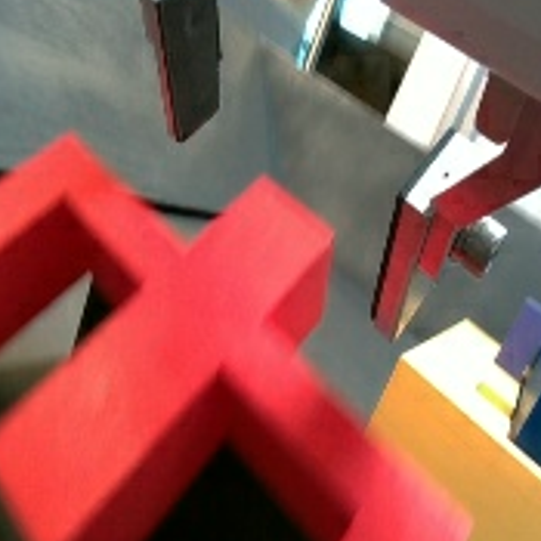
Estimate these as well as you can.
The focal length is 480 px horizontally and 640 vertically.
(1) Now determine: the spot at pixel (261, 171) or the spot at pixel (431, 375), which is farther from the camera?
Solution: The spot at pixel (261, 171).
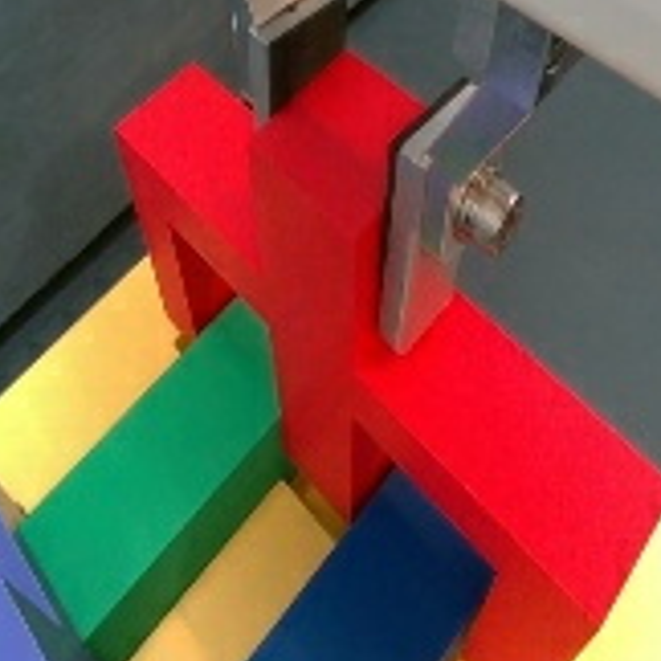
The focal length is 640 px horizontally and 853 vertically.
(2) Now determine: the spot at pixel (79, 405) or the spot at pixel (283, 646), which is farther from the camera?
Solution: The spot at pixel (79, 405).
